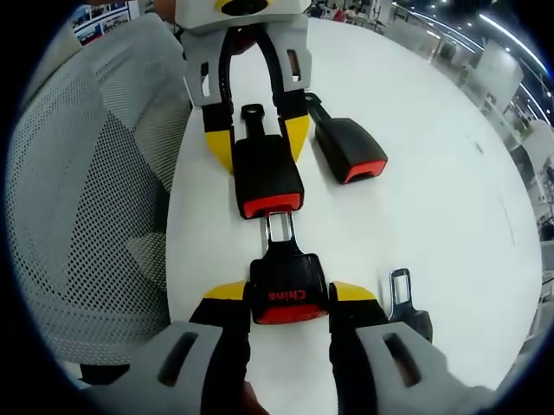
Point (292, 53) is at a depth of 11cm.
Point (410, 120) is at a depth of 23cm.
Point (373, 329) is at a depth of 5cm.
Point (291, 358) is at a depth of 10cm.
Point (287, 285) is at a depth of 11cm.
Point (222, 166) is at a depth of 17cm.
